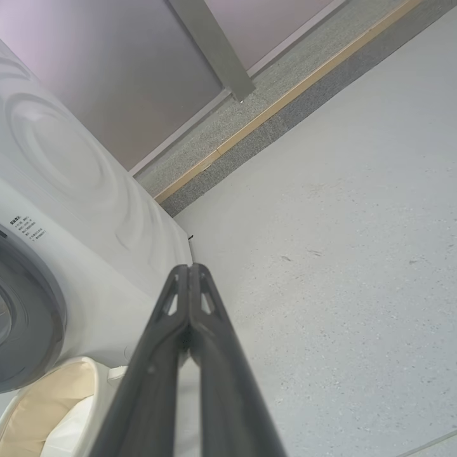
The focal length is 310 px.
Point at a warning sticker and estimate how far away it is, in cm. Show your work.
Pixel: (22, 223)
Edges: (16, 217), (39, 237)
Size in the image = sqrt((39 - 16)**2 + (237 - 217)**2) = 30 px
Real size ~ 4.5 cm
Distance = focal length * real size / size in the image = 310 * 4.5 / 30 = 46.5 cm
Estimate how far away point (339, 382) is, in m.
0.49
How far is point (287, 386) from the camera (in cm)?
53.5
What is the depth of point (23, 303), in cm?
52.8
